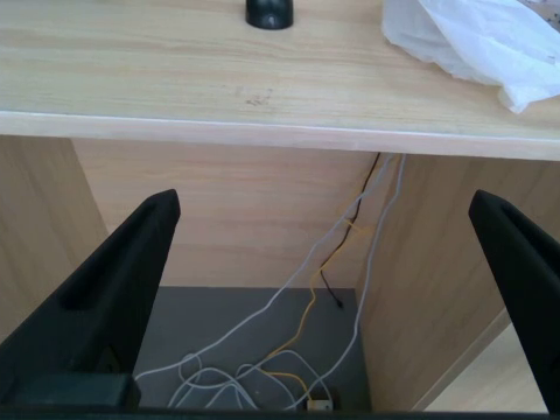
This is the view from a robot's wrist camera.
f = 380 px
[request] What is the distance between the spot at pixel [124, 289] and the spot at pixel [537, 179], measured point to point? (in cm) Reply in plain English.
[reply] The 3D distance between the spot at pixel [124, 289] and the spot at pixel [537, 179] comes to 48.1 centimeters.
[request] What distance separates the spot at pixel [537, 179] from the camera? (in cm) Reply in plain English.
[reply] The camera sees the spot at pixel [537, 179] at a depth of 43.1 centimeters.
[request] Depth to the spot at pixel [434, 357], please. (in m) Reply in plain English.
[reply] The spot at pixel [434, 357] appears at a camera distance of 0.677 meters.
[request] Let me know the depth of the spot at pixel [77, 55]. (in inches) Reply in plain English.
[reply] From the viewpoint of this photo, the spot at pixel [77, 55] is 12.8 inches away.
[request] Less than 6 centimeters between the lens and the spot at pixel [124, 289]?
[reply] nope
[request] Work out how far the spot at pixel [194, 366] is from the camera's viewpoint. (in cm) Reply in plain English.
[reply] The z-distance from the camera to the spot at pixel [194, 366] is 106.7 centimeters.
